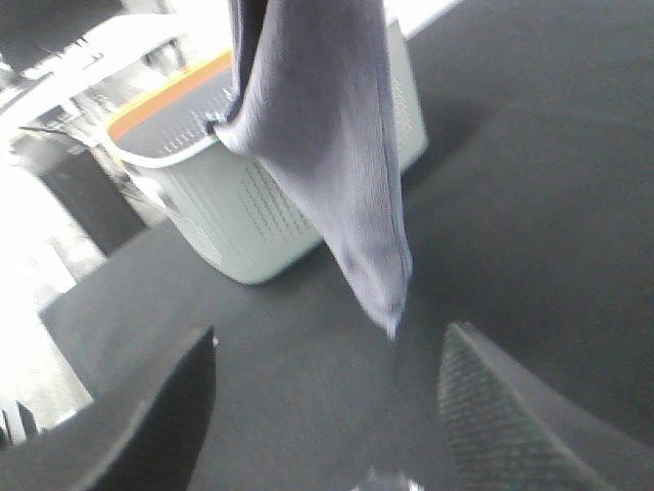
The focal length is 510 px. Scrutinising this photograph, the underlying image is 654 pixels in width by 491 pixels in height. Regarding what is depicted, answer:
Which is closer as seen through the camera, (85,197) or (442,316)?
(442,316)

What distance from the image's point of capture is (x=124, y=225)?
201.2 centimetres

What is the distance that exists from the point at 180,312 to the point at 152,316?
4.2 cm

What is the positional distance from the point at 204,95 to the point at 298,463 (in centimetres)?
50.0

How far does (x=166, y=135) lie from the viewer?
2.313 feet

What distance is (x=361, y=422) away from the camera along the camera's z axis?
0.425m

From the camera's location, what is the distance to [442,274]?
0.515 meters

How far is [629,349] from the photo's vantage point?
390mm

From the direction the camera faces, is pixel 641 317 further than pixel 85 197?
No

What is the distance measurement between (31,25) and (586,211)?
2389 millimetres

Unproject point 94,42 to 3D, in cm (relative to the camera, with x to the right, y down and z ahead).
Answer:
(-104.8, -83.4, 232.5)

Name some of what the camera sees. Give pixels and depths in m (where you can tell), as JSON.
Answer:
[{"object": "perforated basket", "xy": [266, 215], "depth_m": 0.551}, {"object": "towel", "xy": [327, 153]}]

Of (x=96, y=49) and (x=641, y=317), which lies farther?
(x=96, y=49)

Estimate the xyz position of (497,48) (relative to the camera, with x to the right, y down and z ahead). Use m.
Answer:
(0.279, -0.294, 0.847)

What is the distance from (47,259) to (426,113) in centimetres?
195.5

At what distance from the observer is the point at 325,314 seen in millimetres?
532

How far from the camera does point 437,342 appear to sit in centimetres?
45.8

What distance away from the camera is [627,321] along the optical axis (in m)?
0.408
